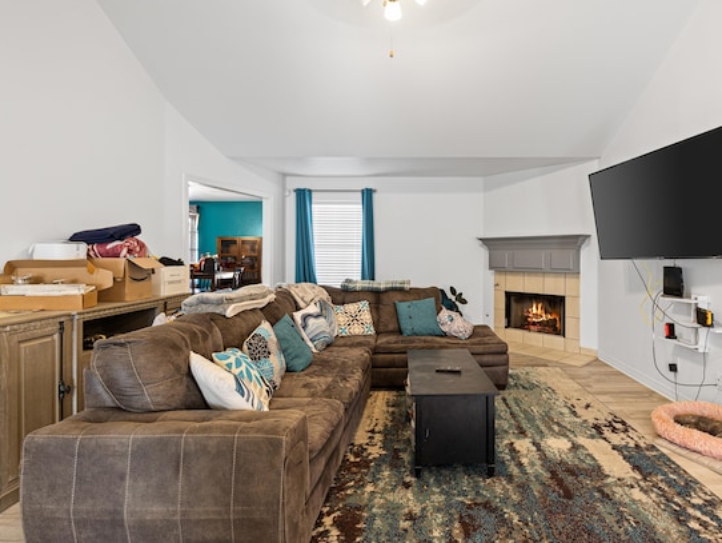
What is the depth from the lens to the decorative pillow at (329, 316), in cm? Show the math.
Edges: (322, 299), (334, 340)
Physical size across the view: about 38.5 cm
Size in pixels = sqrt((334 - 322)^2 + (340 - 299)^2) = 43 px
Focal length: about 420 px
Distance from the camera = focal length * physical size / size in pixels = 420 * 38.5 / 43 = 376.0 cm
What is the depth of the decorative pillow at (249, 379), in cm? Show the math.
Edges: (214, 352), (268, 410)
Physical size across the view: about 38.3 cm
Size in pixels = sqrt((268 - 214)^2 + (410 - 352)^2) = 79 px
Distance from the camera = focal length * physical size / size in pixels = 420 * 38.3 / 79 = 203.6 cm
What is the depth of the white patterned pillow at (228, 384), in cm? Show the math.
Edges: (188, 361), (268, 410)
Physical size across the view: about 39.5 cm
Size in pixels = sqrt((268 - 188)^2 + (410 - 361)^2) = 94 px
Distance from the camera = focal length * physical size / size in pixels = 420 * 39.5 / 94 = 176.5 cm
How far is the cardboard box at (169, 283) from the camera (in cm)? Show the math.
Edges: (152, 280), (190, 280)
Physical size across the view: about 29.9 cm
Size in pixels = 190 - 152 = 38 px
Distance from the camera = focal length * physical size / size in pixels = 420 * 29.9 / 38 = 330.5 cm
